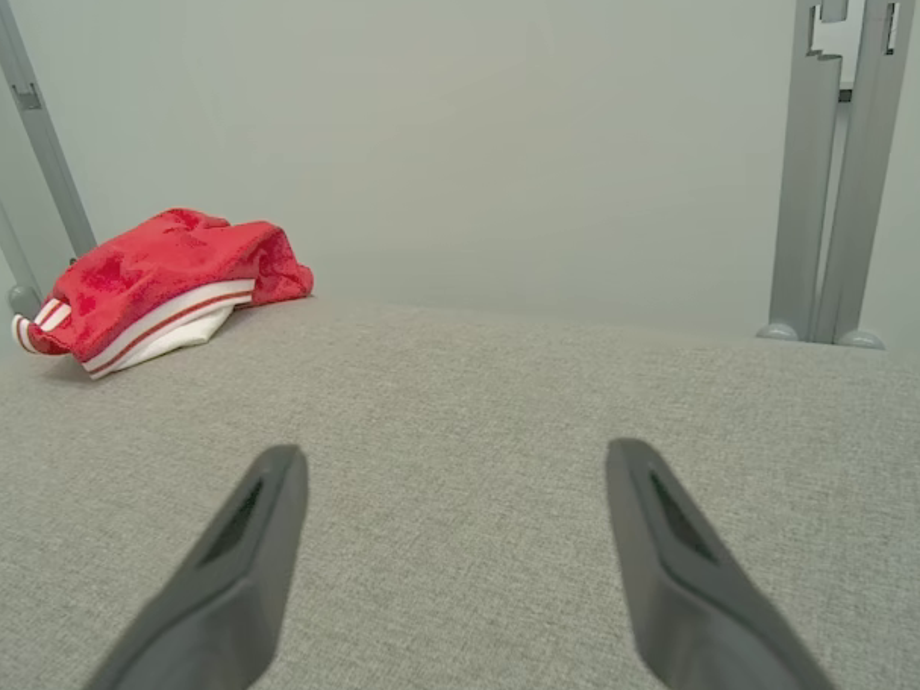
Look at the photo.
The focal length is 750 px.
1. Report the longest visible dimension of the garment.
20.5 cm
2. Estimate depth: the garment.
48.3 cm
